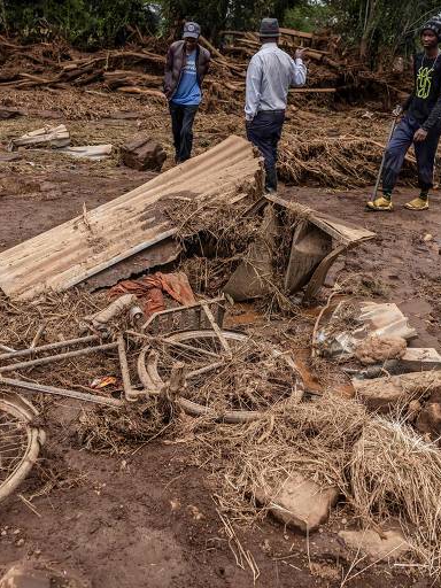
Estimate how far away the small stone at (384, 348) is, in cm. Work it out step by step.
Edge pixels: (354, 352), (407, 346)
True size ≈ 38.7 cm
Apparent size = √((407 - 354)² + (352 - 346)²) = 53 px
Focal length ≈ 510 px
Distance = focal length · true size / apparent size = 510 · 38.7 / 53 = 372.4 cm
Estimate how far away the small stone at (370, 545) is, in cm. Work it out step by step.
Edge pixels: (340, 541), (411, 545)
True size ≈ 33.7 cm
Apparent size = √((411 - 340)² + (545 - 541)²) = 71 px
Distance = focal length · true size / apparent size = 510 · 33.7 / 71 = 242.1 cm
